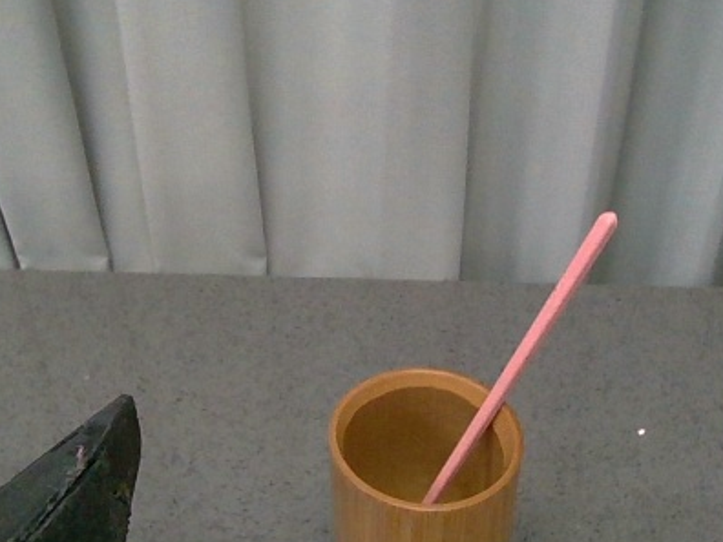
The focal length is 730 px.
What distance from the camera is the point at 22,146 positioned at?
57.3 centimetres

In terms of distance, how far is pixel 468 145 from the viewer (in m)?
0.60

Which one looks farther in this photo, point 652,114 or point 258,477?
point 652,114

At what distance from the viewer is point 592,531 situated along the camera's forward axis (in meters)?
0.42

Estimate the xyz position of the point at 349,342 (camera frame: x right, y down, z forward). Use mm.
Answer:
(-9, 55, 564)

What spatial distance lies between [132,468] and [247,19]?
0.50 metres

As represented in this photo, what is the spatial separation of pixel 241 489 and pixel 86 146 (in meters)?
0.33

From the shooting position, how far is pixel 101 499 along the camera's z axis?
0.09 m

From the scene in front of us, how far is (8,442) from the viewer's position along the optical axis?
476 millimetres

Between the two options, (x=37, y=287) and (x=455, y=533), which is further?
(x=37, y=287)

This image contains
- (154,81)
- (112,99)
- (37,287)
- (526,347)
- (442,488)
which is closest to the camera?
(526,347)

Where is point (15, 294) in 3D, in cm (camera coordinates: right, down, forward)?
(-29.3, 2.0, 61.4)

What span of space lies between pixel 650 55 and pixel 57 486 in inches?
23.66

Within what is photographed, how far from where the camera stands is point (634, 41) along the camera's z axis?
565 millimetres

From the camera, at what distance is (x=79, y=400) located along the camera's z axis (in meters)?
0.51

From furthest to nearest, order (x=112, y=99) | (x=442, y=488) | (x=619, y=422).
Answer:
(x=112, y=99), (x=619, y=422), (x=442, y=488)

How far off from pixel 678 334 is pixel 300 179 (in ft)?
1.08

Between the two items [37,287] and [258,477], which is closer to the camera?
[258,477]

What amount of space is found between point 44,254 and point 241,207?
18.8 centimetres

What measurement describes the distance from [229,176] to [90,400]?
20.3 centimetres

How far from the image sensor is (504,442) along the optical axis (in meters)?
0.31

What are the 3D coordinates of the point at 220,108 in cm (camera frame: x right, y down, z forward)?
(-10.8, -12.5, 55.4)

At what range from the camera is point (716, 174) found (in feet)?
1.94
